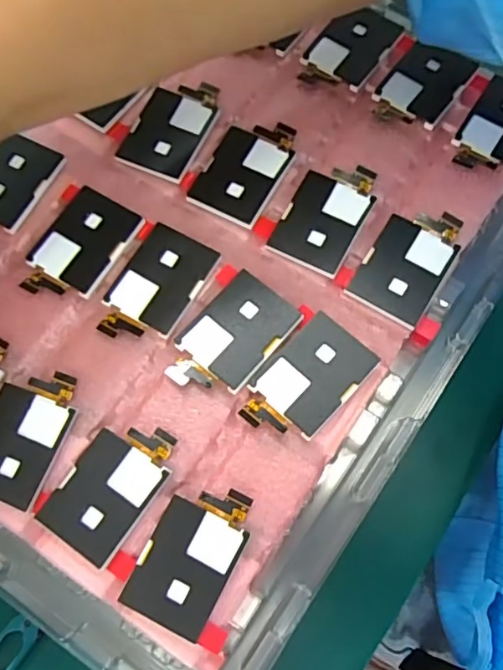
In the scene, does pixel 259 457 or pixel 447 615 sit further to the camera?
pixel 447 615

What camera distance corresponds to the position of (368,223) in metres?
0.27

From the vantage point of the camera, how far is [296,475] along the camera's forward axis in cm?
21.7

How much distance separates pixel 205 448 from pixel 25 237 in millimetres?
135

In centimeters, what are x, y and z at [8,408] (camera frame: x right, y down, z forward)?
(-10.3, 3.2, 22.3)

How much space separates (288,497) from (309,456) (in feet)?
0.06

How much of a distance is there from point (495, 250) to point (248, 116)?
0.466 feet

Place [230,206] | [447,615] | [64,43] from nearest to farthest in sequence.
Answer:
[64,43] < [230,206] < [447,615]

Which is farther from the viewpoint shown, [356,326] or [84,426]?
[356,326]

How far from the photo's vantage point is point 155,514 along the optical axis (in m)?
0.21

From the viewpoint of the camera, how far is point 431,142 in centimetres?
28.7

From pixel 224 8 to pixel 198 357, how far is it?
125 millimetres

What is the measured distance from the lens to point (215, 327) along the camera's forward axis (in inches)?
9.36

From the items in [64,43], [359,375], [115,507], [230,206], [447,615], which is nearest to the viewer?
[64,43]

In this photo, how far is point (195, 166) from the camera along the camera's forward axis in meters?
0.28

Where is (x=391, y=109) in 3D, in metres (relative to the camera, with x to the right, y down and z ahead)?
(0.069, -0.110, 0.288)

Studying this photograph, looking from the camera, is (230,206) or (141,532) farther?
(230,206)

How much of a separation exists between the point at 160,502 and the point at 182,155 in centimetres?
16.6

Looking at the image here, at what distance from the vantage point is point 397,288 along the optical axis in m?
0.25

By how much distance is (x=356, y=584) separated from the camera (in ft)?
0.93

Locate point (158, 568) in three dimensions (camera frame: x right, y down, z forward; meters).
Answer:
(-0.036, 0.091, 0.199)

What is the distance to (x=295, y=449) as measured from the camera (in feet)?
0.73

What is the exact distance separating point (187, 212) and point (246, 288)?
5.4 centimetres
